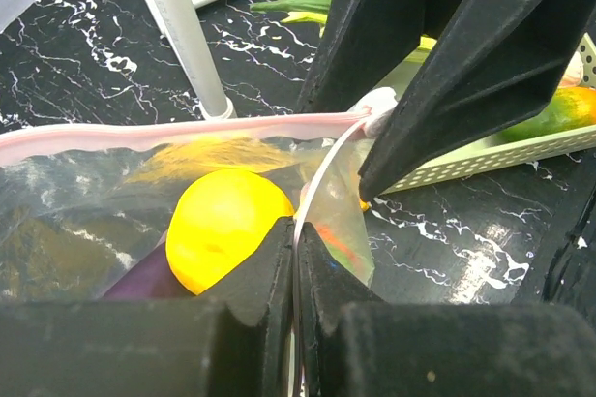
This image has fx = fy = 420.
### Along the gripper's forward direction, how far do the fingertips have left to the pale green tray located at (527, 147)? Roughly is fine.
7 in

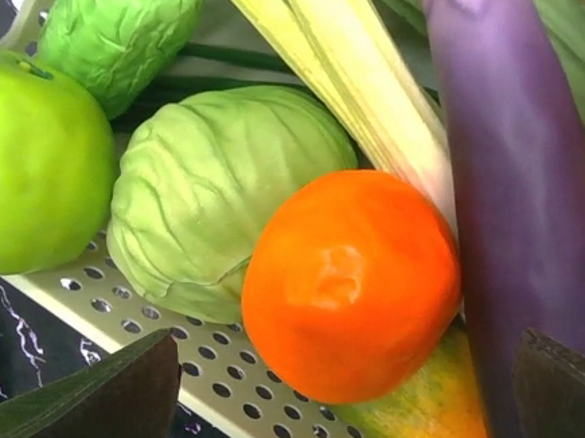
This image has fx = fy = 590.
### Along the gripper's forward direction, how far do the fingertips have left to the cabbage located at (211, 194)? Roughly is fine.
2 in

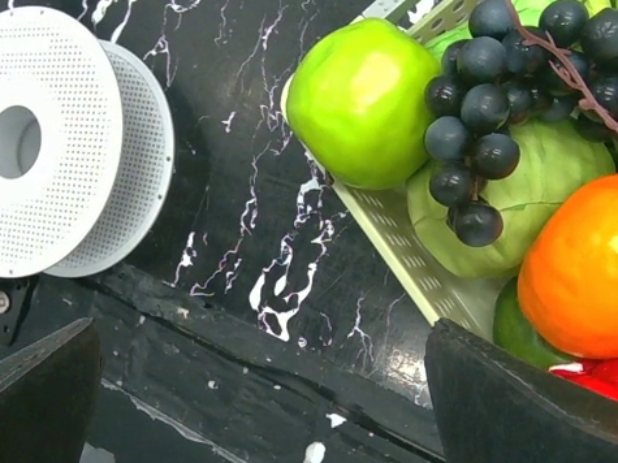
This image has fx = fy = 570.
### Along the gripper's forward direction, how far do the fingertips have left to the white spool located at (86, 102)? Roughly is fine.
10 in

